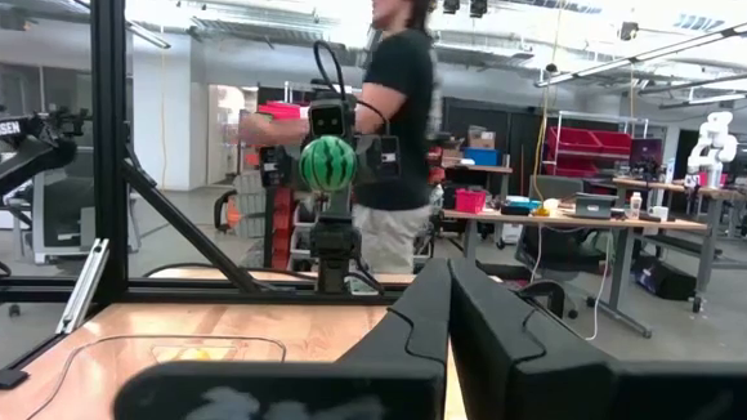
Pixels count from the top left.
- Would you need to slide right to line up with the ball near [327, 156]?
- No.
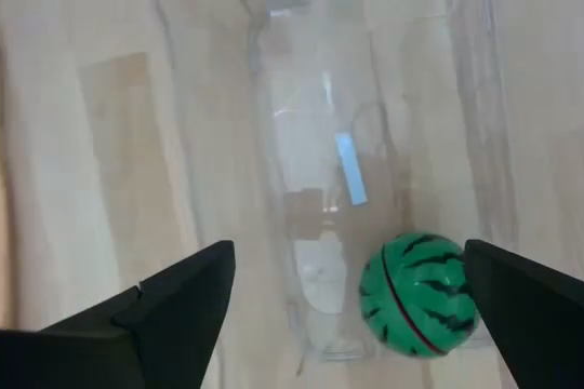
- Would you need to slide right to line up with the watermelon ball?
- Yes.
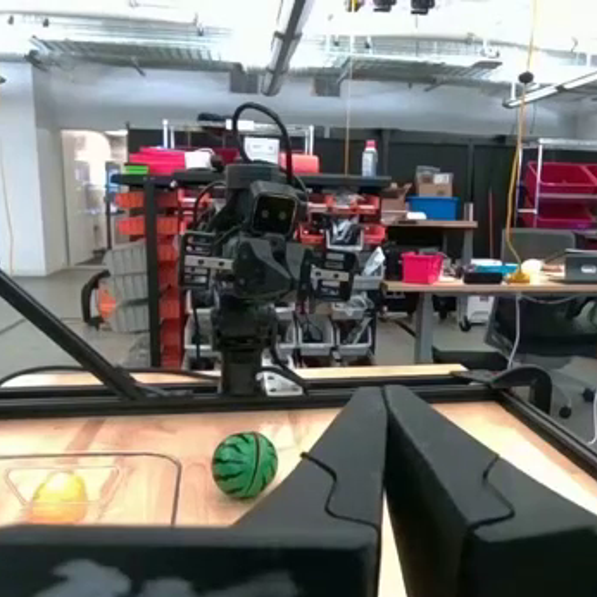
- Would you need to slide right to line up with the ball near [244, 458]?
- No.
